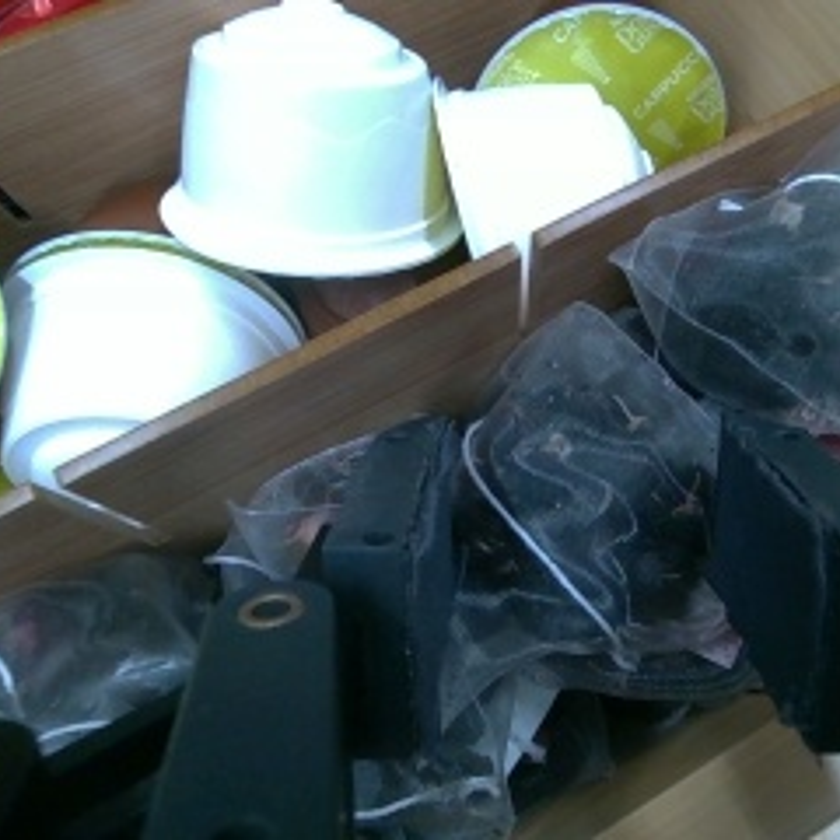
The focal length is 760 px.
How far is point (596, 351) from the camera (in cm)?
11.1
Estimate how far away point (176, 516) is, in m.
0.112
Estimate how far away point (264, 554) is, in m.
0.115
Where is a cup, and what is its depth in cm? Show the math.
Position in the image: (306, 197)
Endpoints: (183, 140), (435, 140)
Apparent span = 435 - 183 = 252 px
Actual span: about 4.1 cm
Distance from the camera = focal length * actual span / apparent span = 760 * 4.1 / 252 = 12.4 cm
